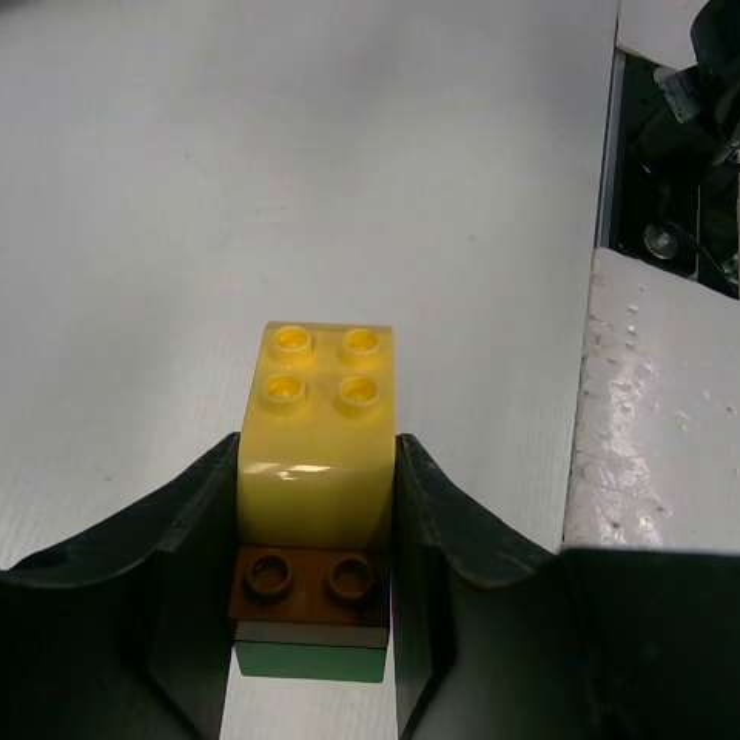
Operator: In a straight line, how far is the yellow brick at (x=316, y=424) from the fingertips? Roughly is fine.
Robot: 1 inch
Operator: I want to know how far the brown plate at (x=312, y=581) is from the camera. Roughly is fine.
Robot: 5 inches
